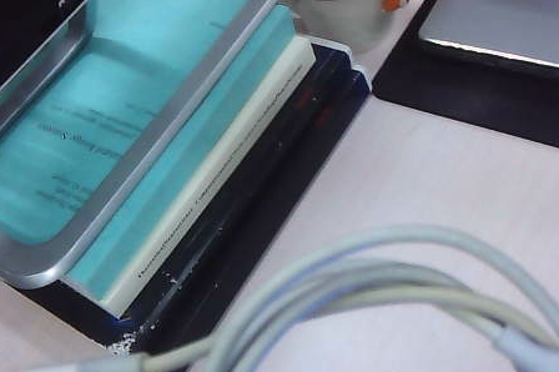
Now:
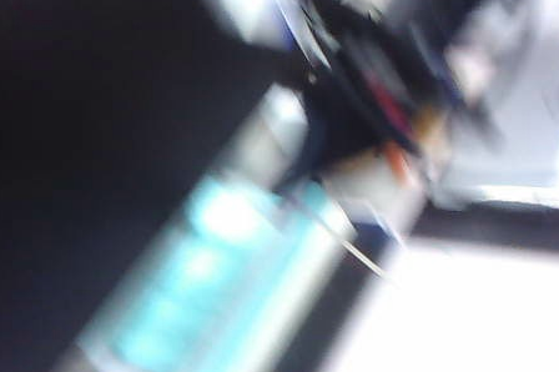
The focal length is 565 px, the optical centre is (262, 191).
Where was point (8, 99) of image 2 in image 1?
out of view
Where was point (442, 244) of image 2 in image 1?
[427, 106]
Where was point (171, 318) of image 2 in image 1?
[46, 160]
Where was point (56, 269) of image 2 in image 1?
out of view
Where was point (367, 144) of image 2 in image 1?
out of view
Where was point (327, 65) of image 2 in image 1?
out of view
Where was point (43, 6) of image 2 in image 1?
out of view
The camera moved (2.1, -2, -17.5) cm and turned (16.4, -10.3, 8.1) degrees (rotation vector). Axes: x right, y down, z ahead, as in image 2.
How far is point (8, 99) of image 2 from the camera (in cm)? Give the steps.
Match in image 1: out of view, so can't triangulate
Depth: about 40.9 cm
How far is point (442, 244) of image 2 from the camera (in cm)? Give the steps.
Match in image 1: (427, 106)
Lens distortion: small
Without the rotation = (427, 106) rotated by (-16.4, 10.3, -8.1) degrees = (540, 237)
Disparity in x = 540 - 442 = 98 px
Pixels from centre = 540 - 262 = 278 px
Depth = (focal length * move right - pixels from centre * move ahead) / disparity = (565 * 2.1 - 278 * (-17.5)) / 98 = (1186.5 - (-4865)) / 98 = 6051.5 / 98 = 61.8 cm
